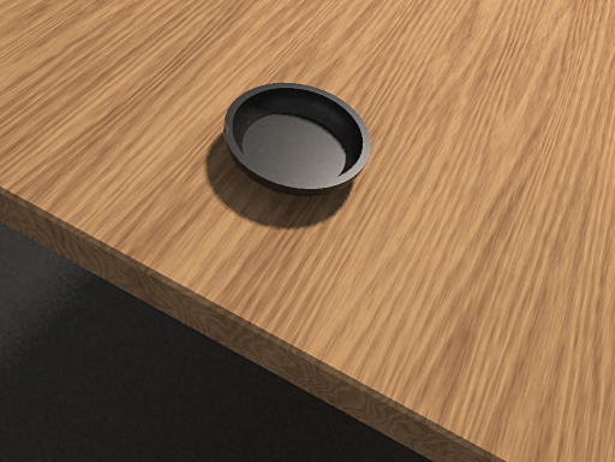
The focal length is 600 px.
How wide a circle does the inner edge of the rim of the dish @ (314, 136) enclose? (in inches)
3 inches
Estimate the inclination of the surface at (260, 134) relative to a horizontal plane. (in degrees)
0°
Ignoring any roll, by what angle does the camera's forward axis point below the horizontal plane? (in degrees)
51°
